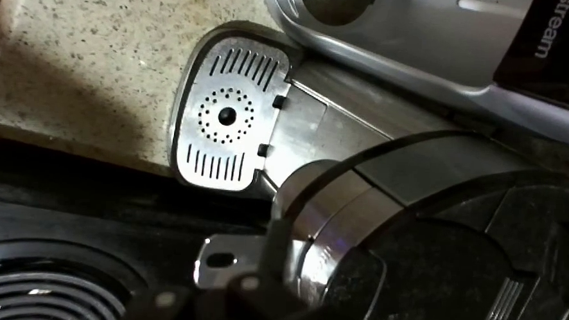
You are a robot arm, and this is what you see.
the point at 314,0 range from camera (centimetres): 47.2
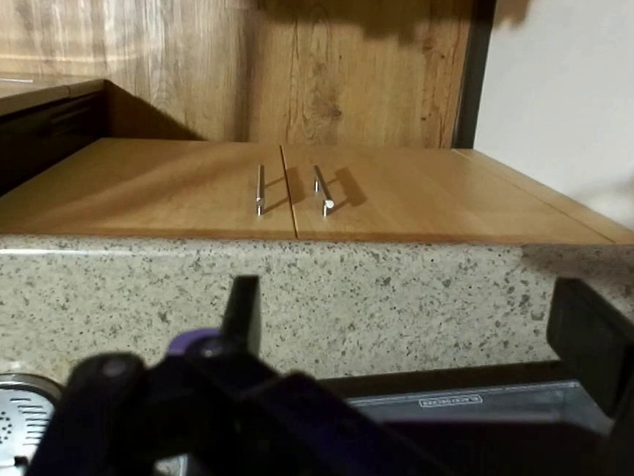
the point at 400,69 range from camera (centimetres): 134.8
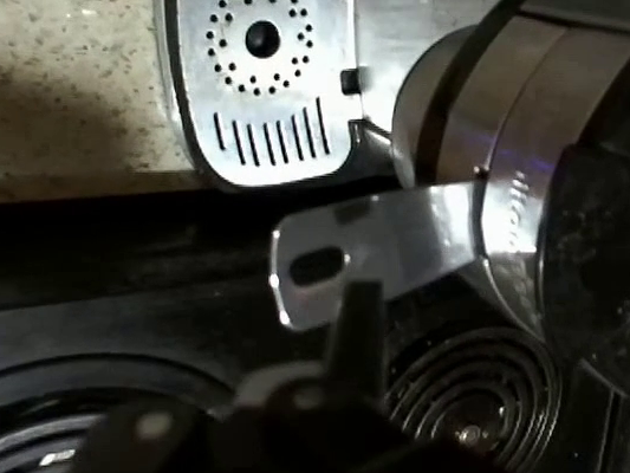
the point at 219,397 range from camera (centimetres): 45.9
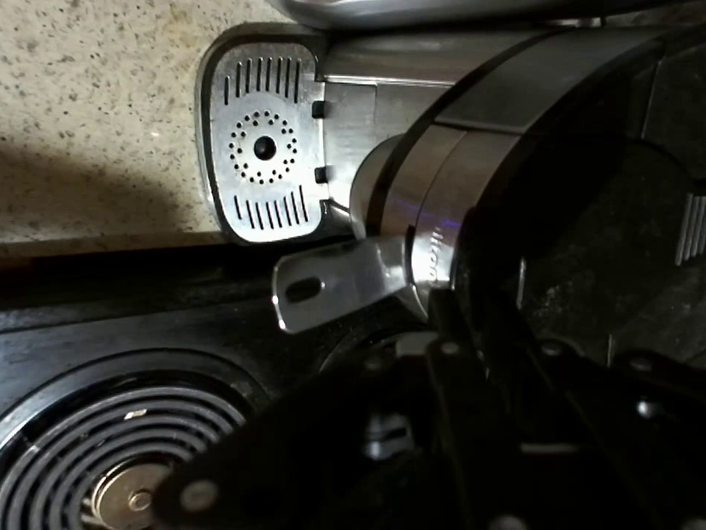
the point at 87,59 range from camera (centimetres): 36.8
